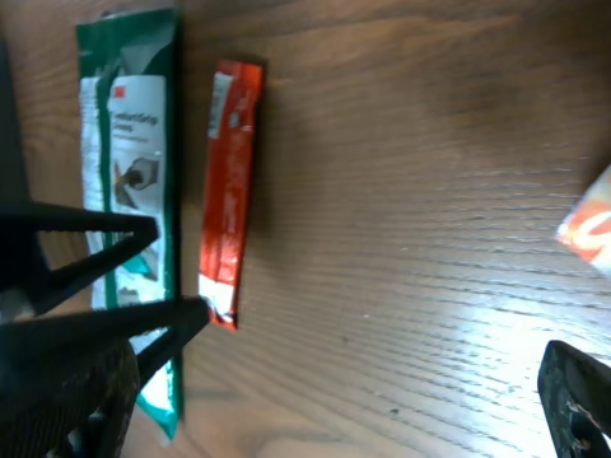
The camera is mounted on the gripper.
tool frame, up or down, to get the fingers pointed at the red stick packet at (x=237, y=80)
up

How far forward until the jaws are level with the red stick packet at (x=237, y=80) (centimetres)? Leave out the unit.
15.4

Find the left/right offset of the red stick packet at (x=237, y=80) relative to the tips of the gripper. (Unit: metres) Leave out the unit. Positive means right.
-0.051

